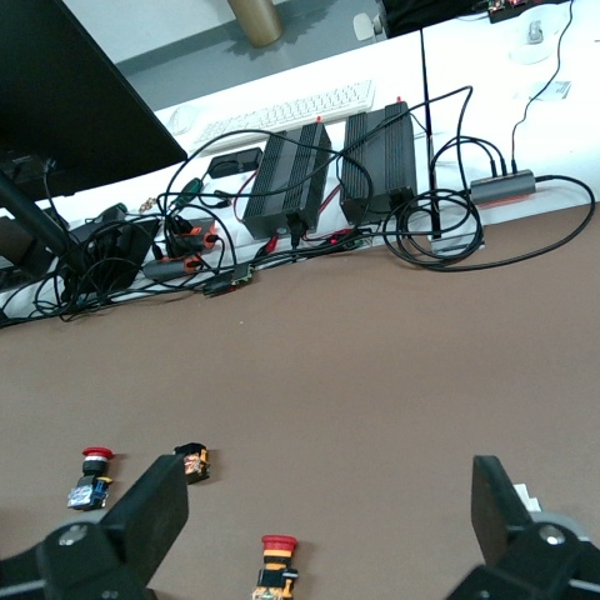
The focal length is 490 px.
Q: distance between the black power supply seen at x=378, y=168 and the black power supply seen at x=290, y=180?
163 mm
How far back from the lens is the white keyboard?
1021 mm
